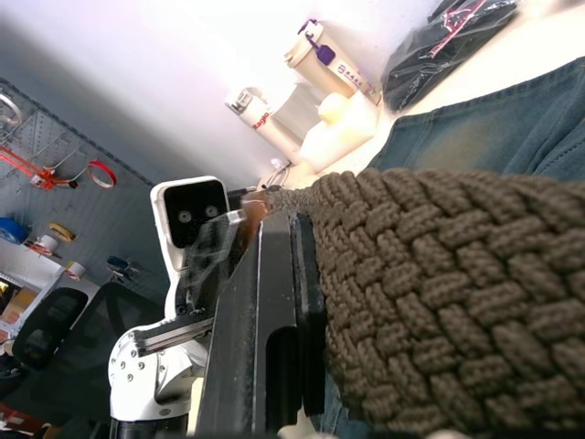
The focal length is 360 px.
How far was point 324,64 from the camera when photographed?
65.3 centimetres

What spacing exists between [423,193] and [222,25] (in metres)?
0.816

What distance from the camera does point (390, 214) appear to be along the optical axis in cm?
6.1

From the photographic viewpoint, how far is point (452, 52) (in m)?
0.523

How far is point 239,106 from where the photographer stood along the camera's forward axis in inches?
31.69

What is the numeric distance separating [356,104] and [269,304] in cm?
62.7

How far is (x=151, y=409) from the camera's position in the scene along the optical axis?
0.806 ft

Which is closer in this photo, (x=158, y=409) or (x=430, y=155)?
(x=158, y=409)

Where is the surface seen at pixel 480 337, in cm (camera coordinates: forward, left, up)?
(5.2, -2.8, -1.8)

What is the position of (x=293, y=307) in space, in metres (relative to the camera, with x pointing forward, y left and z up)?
(0.062, -0.001, -0.016)

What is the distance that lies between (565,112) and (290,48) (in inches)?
19.28

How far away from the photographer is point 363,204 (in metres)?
0.064

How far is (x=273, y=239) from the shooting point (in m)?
0.074

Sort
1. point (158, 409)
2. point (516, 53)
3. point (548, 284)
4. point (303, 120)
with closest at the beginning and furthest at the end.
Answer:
point (548, 284) → point (158, 409) → point (516, 53) → point (303, 120)

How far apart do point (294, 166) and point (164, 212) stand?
0.704 meters

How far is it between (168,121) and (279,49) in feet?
1.374

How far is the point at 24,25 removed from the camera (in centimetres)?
91.9

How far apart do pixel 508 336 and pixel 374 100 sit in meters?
0.685

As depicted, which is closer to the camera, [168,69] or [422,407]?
[422,407]

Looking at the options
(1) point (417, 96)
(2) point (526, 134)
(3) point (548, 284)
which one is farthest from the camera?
(1) point (417, 96)

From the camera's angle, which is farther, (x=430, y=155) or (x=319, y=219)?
(x=430, y=155)

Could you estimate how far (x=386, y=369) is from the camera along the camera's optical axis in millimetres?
58

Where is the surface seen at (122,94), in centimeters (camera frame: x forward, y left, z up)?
(98.9, 46.4, 33.2)
